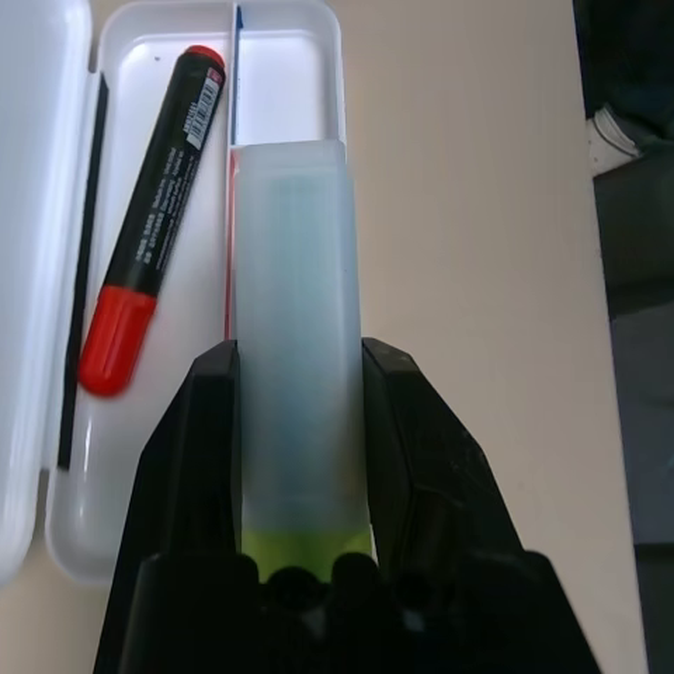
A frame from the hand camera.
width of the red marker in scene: 1.7 cm.
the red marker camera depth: 17.4 cm.
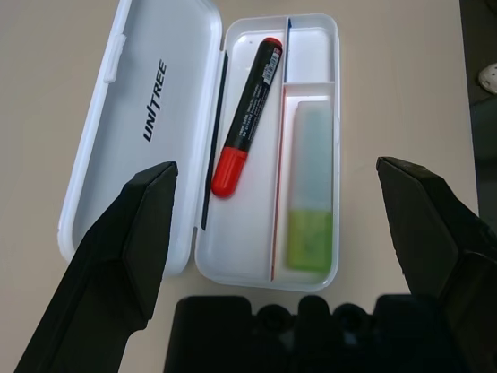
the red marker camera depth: 24.4 cm.
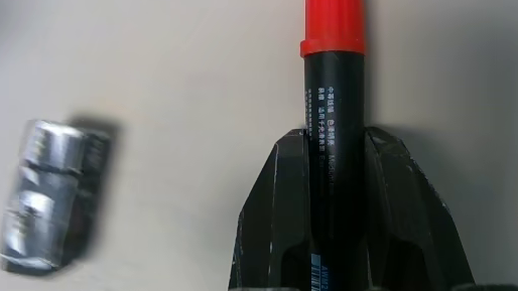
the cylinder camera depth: 11.2 cm.
